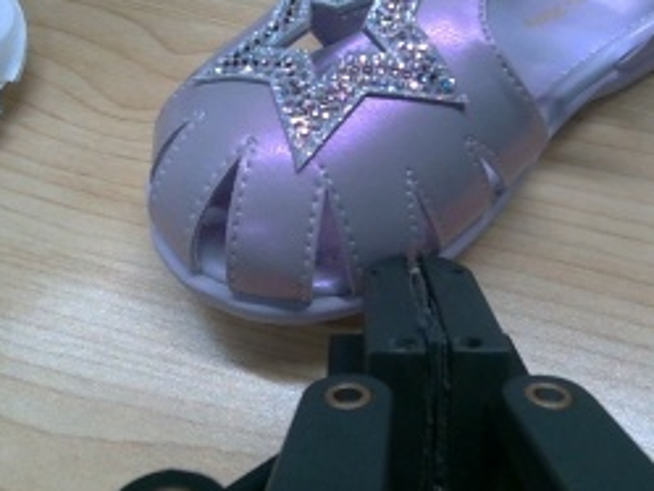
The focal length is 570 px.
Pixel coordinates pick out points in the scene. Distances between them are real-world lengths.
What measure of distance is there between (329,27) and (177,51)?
0.258 ft

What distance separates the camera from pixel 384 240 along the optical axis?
0.313ft

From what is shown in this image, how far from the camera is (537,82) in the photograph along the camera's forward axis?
125 mm

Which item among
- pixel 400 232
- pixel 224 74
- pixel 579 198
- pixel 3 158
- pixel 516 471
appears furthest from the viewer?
pixel 3 158

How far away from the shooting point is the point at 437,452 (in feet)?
0.253

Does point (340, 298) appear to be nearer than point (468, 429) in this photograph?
No

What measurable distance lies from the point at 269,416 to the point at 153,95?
0.102 metres

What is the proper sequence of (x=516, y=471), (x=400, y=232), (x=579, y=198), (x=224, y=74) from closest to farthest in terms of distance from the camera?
(x=516, y=471) < (x=400, y=232) < (x=224, y=74) < (x=579, y=198)

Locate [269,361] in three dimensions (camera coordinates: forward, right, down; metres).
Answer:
(0.124, -0.012, 0.025)

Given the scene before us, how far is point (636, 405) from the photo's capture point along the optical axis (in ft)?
0.373

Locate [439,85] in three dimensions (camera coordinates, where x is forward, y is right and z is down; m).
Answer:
(0.111, 0.022, -0.031)

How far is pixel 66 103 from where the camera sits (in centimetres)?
17.0

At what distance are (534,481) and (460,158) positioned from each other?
69 millimetres

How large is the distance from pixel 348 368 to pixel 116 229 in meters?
0.084

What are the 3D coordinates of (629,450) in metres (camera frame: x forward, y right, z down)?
(0.057, 0.032, 0.022)

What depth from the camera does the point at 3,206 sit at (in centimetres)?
15.2

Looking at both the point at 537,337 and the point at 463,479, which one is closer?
the point at 463,479

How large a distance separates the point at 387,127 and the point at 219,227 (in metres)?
0.038

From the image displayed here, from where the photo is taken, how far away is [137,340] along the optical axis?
0.129m

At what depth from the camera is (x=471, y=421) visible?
74 millimetres

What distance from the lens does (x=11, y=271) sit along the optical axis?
5.55 inches

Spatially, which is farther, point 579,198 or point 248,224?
point 579,198

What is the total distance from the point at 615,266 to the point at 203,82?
100 mm
